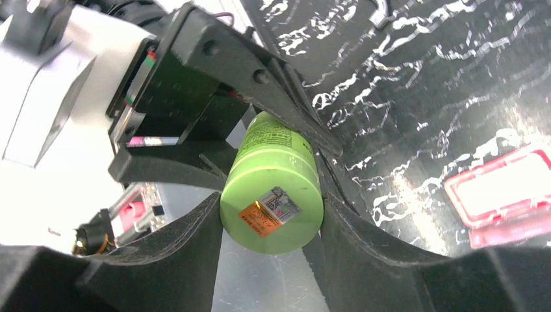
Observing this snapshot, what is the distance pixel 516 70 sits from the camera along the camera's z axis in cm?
34.4

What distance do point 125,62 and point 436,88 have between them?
1.316ft

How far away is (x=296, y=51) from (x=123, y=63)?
1.465 feet

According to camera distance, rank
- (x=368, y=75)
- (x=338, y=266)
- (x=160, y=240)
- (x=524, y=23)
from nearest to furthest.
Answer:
(x=160, y=240)
(x=338, y=266)
(x=524, y=23)
(x=368, y=75)

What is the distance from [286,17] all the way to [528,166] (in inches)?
17.98

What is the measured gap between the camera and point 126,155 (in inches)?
5.82

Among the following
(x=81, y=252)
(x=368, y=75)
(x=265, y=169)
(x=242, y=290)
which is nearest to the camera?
(x=265, y=169)

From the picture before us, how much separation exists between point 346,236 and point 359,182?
1.272 ft

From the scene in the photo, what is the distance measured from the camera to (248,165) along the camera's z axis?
130mm

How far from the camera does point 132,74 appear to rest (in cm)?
14.0

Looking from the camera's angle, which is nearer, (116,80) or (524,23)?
(116,80)

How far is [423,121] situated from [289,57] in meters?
0.275

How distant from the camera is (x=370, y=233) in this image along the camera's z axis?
8.9 cm

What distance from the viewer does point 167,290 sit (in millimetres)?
69

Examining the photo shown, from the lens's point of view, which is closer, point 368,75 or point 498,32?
point 498,32

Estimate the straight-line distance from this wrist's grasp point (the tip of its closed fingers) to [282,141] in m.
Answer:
0.029

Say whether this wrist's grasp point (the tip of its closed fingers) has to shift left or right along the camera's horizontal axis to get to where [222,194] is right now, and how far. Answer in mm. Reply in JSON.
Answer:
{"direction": "left", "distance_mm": 23}

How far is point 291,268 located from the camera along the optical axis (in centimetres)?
53.8

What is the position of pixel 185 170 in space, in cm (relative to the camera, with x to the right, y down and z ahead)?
(-5.5, 0.7, 17.2)

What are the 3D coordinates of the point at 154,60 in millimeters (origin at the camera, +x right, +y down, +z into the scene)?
(-57, -46, 132)

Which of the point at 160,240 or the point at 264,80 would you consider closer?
the point at 160,240

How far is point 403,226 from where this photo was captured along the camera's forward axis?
421mm

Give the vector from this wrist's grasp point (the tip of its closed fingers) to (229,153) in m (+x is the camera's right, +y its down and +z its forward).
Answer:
(-0.033, -0.023, 0.061)

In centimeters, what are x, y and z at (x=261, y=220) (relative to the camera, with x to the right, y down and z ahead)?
(-0.7, 2.9, 13.5)

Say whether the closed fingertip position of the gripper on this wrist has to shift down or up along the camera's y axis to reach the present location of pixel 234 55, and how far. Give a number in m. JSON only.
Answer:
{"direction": "up", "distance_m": 0.069}

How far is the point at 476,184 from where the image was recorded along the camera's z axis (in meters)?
0.364

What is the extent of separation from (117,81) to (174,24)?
4.2 cm
